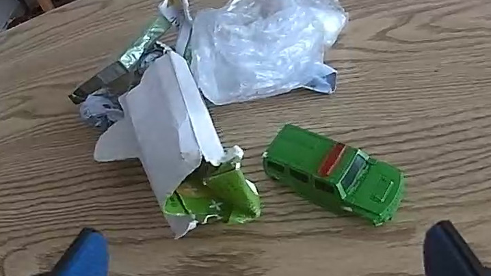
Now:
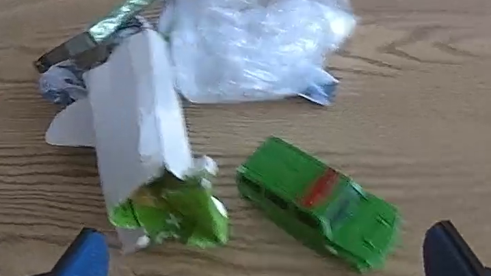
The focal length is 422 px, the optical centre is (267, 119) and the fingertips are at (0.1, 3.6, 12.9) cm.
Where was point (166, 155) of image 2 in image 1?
[203, 149]
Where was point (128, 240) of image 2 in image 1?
[179, 227]
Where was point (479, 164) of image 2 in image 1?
[471, 122]
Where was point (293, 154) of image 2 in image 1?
[306, 136]
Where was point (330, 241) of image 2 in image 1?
[346, 202]
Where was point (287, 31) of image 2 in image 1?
[287, 36]
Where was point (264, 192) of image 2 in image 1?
[287, 171]
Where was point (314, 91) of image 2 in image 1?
[317, 83]
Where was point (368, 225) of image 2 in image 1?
[376, 185]
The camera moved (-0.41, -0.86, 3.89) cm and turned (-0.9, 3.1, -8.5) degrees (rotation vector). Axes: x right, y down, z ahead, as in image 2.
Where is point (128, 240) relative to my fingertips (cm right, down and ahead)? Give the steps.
In image 1: (179, 227)
Lens distortion: too large to triangulate
Depth by eye ≈ 17.8 cm
Right of the camera ≈ -6.3 cm
Down from the camera ≈ 5.5 cm
Offset = (right, down, depth) - fingertips = (-6.3, 5.5, 17.8) - (0.1, 3.6, 12.9) = (-6.4, 1.9, 4.9) cm
Between the fingers? no
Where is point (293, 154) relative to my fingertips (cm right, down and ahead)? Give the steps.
In image 1: (306, 136)
Lens distortion: small
Without the rotation = (306, 136) rotated by (0.9, -3.1, 8.5) degrees = (281, 133)
Shift in y = 133 - 154 = -21 px
Pixels from centre = 133 - 119 = 14 px
Depth = (focal length · move down - pixels from centre · move ahead) / shift = (422 · (-0.86) - 14 · 3.89) / (-21) = (-362.92 - 54.46) / (-21) = -417.38 / (-21) = 19.9 cm
Right of the camera = (x - centre x) · depth / focal length = (293 - 267) · 19.9 / 422 = 1.2 cm
Down from the camera = (y - centre y) · depth / focal length = (154 - 119) · 19.9 / 422 = 1.7 cm
Offset = (right, down, depth) - fingertips = (1.2, 1.7, 19.9) - (0.1, 3.6, 12.9) = (1.1, -1.9, 7.0) cm
Between the fingers? no
